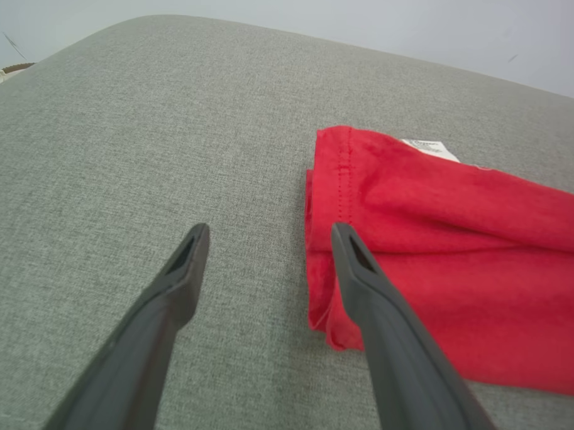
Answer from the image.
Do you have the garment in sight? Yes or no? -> yes
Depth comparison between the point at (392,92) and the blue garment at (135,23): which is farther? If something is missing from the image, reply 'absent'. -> absent
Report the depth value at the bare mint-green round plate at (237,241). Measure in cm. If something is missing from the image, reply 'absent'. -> absent
